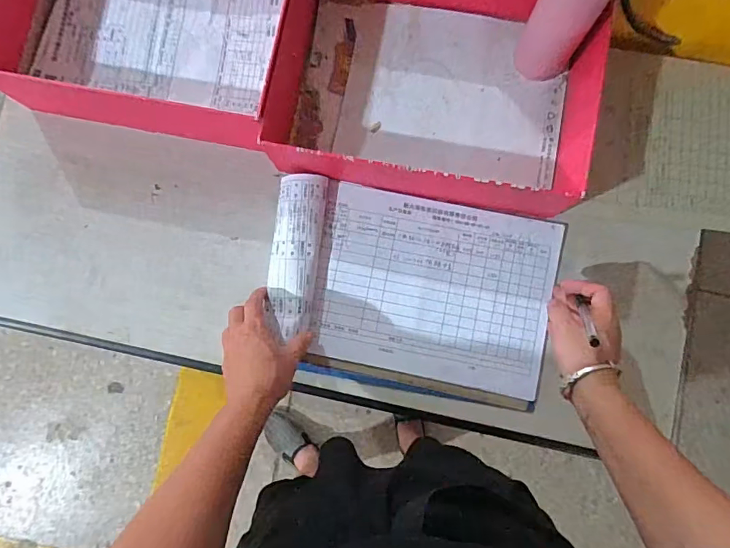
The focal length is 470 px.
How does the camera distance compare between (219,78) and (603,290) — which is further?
(219,78)

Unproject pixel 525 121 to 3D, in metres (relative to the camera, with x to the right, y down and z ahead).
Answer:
(0.201, -0.190, 0.591)

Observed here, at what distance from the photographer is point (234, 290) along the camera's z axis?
581 millimetres

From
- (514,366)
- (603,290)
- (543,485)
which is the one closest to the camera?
(603,290)

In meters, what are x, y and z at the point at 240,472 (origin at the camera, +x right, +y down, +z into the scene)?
(-0.109, 0.174, 0.416)

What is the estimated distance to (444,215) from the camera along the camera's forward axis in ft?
1.901

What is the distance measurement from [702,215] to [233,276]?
573mm

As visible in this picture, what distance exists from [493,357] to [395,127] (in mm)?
306

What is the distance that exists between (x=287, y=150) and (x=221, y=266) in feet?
0.589

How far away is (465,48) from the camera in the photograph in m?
0.594

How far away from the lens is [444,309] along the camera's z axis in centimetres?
57.0

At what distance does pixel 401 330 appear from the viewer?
0.568 m

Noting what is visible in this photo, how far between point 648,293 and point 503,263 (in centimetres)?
17.5

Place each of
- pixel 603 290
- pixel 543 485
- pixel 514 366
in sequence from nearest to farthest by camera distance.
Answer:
pixel 603 290 < pixel 514 366 < pixel 543 485

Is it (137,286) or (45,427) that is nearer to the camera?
(137,286)

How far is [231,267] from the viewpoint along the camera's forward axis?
586 millimetres

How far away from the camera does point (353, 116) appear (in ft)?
1.939

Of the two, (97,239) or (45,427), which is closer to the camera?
(97,239)

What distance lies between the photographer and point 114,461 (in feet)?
4.186

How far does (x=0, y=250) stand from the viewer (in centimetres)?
59.6

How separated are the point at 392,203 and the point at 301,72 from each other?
201mm

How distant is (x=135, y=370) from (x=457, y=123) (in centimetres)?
112.0

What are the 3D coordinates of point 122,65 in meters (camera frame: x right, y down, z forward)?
(-0.306, -0.263, 0.597)
